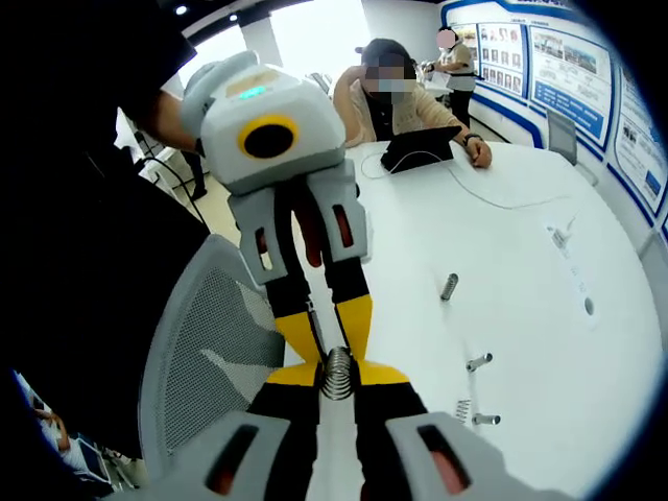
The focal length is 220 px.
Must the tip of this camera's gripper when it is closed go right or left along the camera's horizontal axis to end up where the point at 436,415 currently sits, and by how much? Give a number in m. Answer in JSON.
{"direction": "right", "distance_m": 0.027}

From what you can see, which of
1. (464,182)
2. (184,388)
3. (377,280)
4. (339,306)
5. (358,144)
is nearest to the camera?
(339,306)

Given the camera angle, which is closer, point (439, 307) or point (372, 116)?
point (439, 307)

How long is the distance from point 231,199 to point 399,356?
10.50 inches

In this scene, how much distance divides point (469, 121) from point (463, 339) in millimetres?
2616

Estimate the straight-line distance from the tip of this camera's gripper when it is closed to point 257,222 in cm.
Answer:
9.9

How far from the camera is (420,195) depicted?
460 millimetres

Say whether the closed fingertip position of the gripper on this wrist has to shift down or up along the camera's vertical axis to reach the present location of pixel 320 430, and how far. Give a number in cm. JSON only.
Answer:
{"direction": "down", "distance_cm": 15.8}

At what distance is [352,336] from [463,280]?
27.8cm

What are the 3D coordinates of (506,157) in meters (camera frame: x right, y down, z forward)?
(0.579, -0.351, 0.529)

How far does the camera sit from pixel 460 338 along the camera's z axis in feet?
0.86

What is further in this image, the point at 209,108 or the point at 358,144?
the point at 358,144

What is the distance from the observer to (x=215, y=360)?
24.6 centimetres

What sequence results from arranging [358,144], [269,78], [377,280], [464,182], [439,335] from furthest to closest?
[358,144] > [464,182] > [377,280] > [439,335] > [269,78]

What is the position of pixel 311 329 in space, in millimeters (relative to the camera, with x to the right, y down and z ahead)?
(-15, 40, 121)

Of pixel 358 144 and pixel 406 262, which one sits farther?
pixel 358 144

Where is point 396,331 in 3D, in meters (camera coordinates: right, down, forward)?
(0.081, 0.101, 0.290)

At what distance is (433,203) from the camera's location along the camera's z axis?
437 mm

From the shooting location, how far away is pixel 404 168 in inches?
20.89

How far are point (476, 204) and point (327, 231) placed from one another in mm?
445

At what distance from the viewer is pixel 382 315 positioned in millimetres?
309

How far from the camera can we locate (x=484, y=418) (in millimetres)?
164

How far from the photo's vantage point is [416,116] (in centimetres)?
70.8

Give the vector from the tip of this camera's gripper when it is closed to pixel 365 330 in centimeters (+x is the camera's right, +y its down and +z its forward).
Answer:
(1.2, -2.2, -0.6)

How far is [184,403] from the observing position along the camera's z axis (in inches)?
7.24

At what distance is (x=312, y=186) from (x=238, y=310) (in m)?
0.25

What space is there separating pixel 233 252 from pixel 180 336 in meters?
0.14
